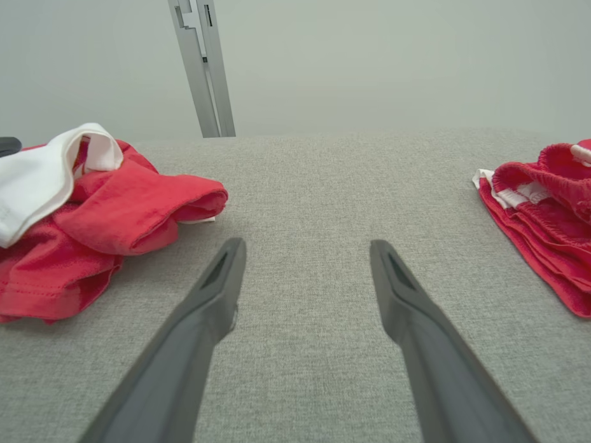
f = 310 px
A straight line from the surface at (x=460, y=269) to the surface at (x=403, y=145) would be 20.1 cm long.
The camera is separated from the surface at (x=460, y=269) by 21.2 cm.
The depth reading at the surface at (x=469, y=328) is 17.9 cm.
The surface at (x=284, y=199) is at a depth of 27.9 cm.
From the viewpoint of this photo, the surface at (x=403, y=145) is 37.0 cm away.
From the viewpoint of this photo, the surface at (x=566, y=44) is 62.2 cm away.
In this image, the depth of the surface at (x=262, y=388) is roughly 16.0 cm.
